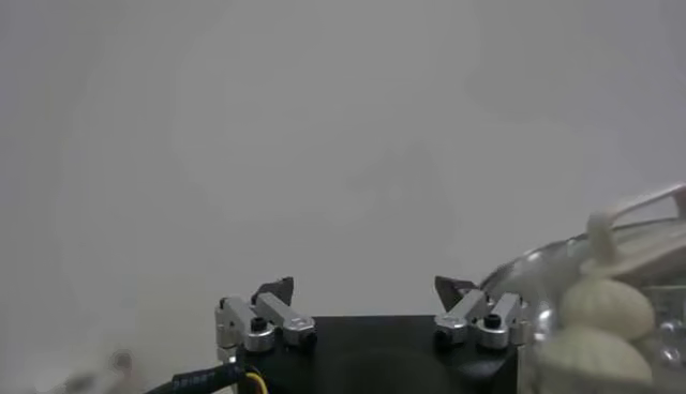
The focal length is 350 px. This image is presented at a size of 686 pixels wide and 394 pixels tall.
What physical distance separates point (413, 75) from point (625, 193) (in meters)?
0.409

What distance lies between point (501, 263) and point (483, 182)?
13.8cm

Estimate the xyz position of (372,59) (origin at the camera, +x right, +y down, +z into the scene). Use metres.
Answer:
(0.043, -0.231, 0.577)

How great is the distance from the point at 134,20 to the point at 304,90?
0.970 ft

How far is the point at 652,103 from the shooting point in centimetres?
58.6

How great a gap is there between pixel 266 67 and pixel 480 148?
1.234ft

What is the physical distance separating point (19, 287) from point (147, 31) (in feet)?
1.518

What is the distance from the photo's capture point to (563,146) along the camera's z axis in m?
0.584

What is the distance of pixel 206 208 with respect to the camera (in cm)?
57.3

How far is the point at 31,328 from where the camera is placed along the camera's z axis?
0.564 metres

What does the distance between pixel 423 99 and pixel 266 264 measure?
0.375 meters

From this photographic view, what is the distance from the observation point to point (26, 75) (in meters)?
0.562

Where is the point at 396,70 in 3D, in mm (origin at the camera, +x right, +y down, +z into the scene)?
(82, -214, 578)

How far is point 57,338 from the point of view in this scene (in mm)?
565

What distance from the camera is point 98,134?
0.567 meters

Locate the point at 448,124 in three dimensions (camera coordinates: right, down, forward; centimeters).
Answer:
(16.8, -12.5, 58.0)

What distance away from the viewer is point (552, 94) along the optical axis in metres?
0.582

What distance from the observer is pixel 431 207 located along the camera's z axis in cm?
58.1
